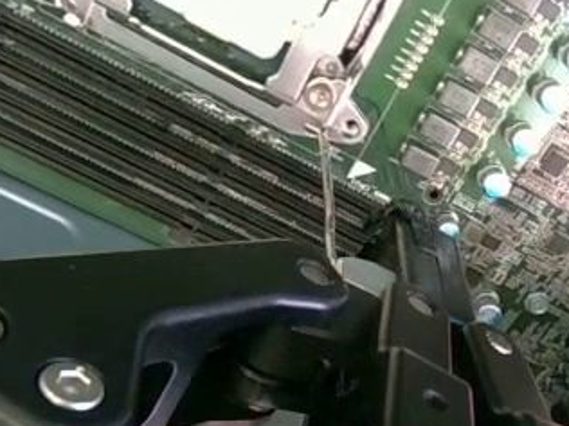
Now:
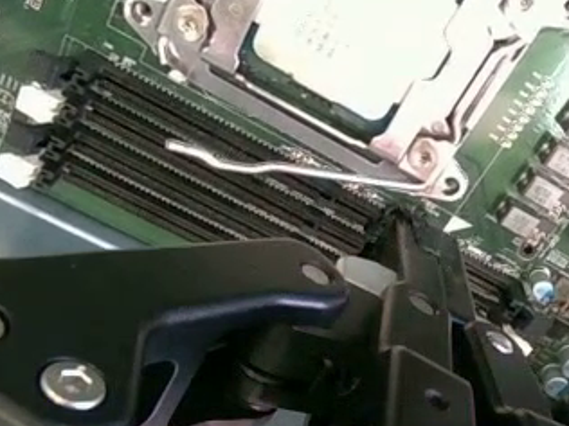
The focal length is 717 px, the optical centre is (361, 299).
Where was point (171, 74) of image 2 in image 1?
[67, 18]
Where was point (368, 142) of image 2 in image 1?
[264, 83]
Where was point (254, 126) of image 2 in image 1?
[154, 72]
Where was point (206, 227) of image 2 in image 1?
[114, 177]
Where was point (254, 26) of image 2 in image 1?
out of view
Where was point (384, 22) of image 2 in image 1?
out of view
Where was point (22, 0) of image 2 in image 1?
out of view
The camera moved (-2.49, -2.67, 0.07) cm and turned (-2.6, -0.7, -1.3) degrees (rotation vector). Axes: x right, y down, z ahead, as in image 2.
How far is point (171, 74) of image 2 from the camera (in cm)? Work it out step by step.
In image 1: (67, 18)
Lens distortion: small
Corrected for the turn = (67, 18) rotated by (2.6, 0.7, 1.3) degrees = (79, -25)
Parallax in y = -25 - 74 = -99 px
Pixels from centre = -25 - 299 = -324 px
Depth = (focal length * move down - pixels from centre * move ahead) / parallax = (717 * (-2.67) - (-324) * 0.07) / (-99) = (-1914.39 - (-22.68)) / (-99) = -1891.71 / (-99) = 19.1 cm
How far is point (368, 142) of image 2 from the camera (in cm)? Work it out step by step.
In image 1: (264, 83)
Lens distortion: small
Corrected for the turn = (264, 83) rotated by (2.6, 0.7, 1.3) degrees = (277, 45)
Parallax in y = 45 - 142 = -97 px
Pixels from centre = 45 - 299 = -254 px
Depth = (focal length * move down - pixels from centre * move ahead) / parallax = (717 * (-2.67) - (-254) * 0.07) / (-97) = (-1914.39 - (-17.78)) / (-97) = -1896.61 / (-97) = 19.6 cm
